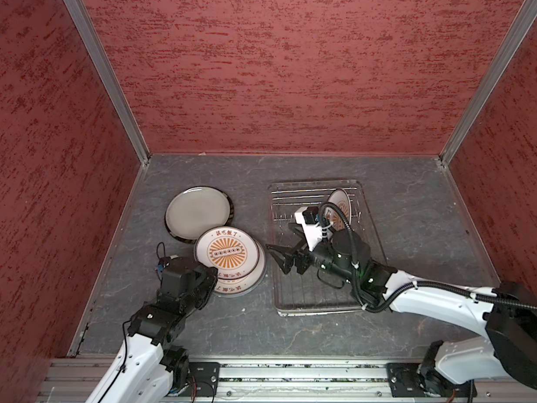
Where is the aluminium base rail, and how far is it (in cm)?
(296, 387), 74.5 cm
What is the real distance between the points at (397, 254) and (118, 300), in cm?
83.0
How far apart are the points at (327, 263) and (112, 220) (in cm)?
76.6
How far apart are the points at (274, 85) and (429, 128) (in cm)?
61.1
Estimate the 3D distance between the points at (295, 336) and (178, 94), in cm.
84.2
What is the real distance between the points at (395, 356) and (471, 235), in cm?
51.1
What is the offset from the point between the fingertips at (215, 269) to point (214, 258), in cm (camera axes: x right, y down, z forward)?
-0.7, -2.4, 2.2
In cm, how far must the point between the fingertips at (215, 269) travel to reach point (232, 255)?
6.9
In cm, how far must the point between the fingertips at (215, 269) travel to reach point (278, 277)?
18.4
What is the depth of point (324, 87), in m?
1.043
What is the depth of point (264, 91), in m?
1.054
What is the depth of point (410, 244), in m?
1.005
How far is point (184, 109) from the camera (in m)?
1.120
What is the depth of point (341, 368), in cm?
78.2
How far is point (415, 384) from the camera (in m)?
0.743
